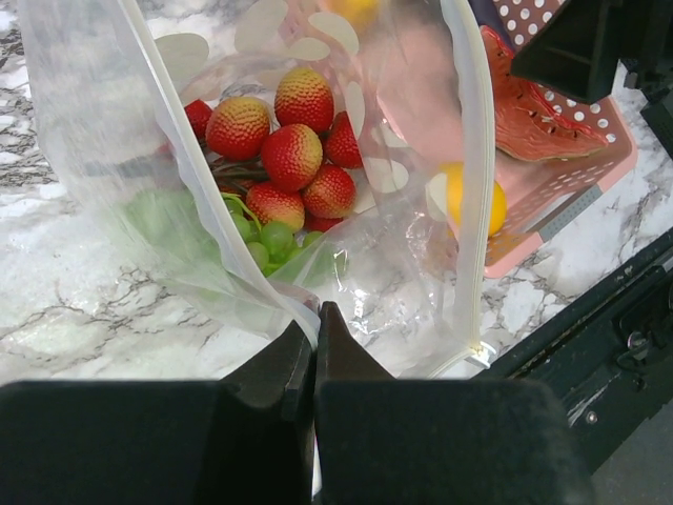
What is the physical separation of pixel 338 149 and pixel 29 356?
23.7cm

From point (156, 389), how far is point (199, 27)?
35.8 centimetres

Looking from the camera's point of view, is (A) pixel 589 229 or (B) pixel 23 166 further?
(A) pixel 589 229

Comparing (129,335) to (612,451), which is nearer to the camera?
(129,335)

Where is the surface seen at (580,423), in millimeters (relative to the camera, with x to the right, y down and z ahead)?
(240, 165, 405)

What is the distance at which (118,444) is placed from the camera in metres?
0.030

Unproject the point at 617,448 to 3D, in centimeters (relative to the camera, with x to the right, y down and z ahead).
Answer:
(28.5, 19.6, 41.8)

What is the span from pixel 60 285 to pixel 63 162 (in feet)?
0.267

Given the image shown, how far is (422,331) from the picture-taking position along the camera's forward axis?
0.356 metres

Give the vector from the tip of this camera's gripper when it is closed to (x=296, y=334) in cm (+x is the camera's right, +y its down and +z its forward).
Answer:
(-0.5, 0.1, -4.1)

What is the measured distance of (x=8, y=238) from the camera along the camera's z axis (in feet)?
0.865

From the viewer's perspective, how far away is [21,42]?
27.7cm

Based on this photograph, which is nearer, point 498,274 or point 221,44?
point 498,274

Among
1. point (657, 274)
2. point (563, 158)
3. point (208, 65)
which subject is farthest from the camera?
point (657, 274)

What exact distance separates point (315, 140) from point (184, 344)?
170mm

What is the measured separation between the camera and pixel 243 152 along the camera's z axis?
25.0cm

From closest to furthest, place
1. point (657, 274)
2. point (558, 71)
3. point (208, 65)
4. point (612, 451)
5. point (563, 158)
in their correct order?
point (558, 71), point (208, 65), point (563, 158), point (612, 451), point (657, 274)

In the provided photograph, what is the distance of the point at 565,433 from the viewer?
0.101 ft

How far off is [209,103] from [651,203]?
19.60 inches

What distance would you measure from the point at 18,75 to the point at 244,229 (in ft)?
0.639

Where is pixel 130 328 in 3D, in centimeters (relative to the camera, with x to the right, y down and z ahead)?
(-14.4, 4.9, 28.2)

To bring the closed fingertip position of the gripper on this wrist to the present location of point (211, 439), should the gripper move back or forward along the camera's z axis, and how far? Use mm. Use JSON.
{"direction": "back", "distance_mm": 115}

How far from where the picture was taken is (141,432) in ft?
0.100

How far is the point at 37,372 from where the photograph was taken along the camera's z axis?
0.858ft

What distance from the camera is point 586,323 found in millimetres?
426

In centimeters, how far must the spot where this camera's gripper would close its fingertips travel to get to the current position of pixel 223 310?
16.8

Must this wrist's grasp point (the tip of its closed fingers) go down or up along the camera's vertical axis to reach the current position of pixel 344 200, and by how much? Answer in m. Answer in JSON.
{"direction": "up", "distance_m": 0.055}
